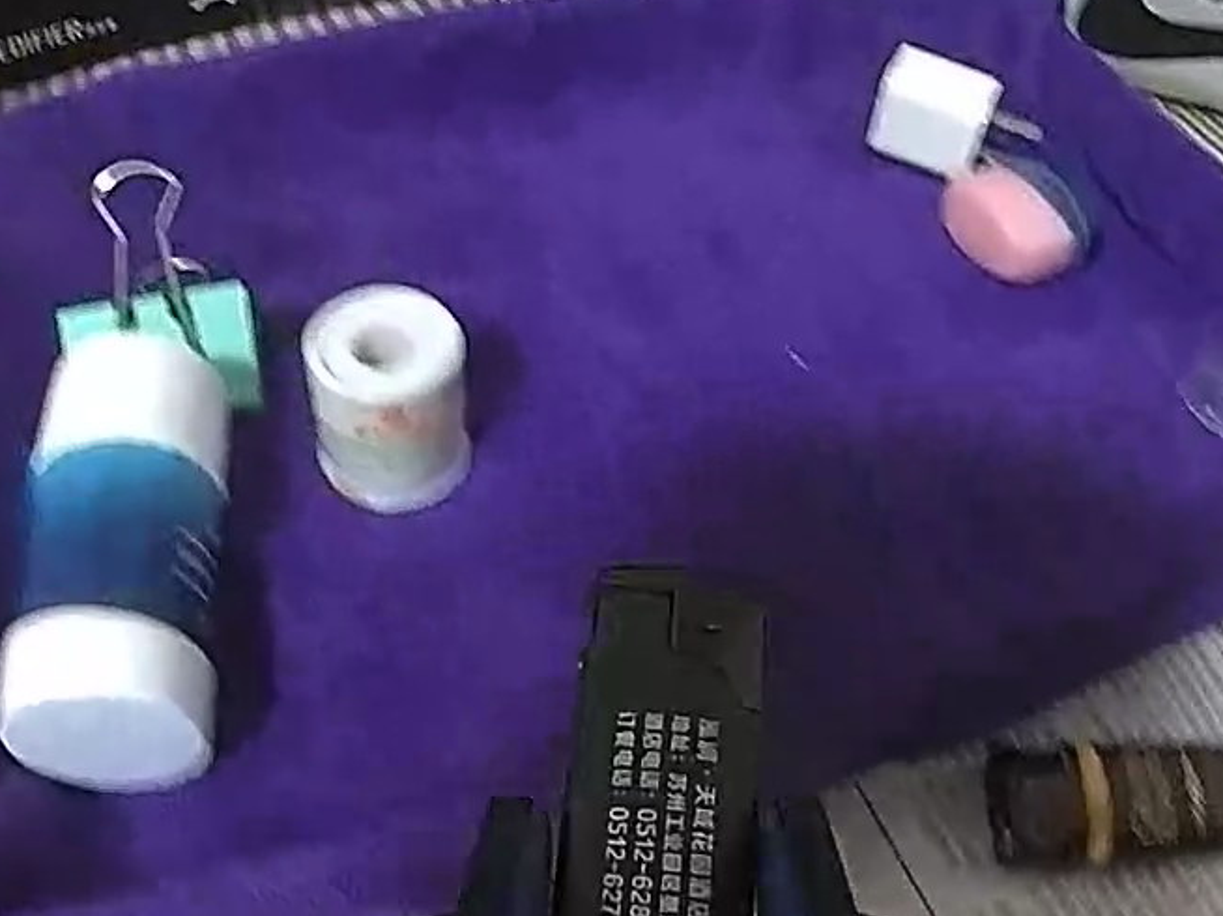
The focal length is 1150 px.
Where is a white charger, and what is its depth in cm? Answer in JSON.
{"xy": [941, 107], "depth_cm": 28.5}
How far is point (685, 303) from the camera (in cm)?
26.1
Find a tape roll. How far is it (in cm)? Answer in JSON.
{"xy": [389, 393], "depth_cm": 19.9}
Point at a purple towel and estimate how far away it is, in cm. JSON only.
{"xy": [670, 290], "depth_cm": 26.3}
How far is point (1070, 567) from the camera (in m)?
0.228
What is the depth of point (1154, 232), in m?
0.289
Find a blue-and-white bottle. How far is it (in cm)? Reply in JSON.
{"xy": [118, 552], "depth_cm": 16.9}
